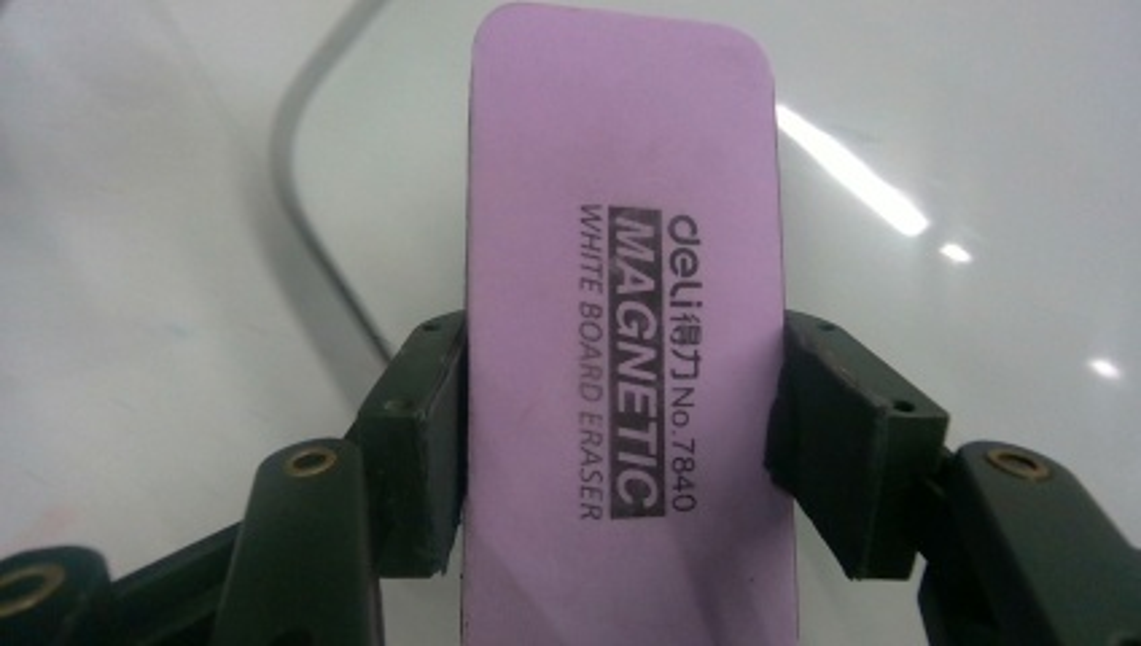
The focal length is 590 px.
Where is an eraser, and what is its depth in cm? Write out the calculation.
Position in the image: (655, 208)
Edges: (469, 325), (781, 325)
Apparent span = 781 − 469 = 312 px
Physical span ≈ 4.7 cm
Depth = focal length × physical span / apparent span = 590 × 4.7 / 312 = 8.9 cm
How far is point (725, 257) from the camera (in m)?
0.088
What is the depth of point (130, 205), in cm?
18.2
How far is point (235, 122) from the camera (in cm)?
21.7
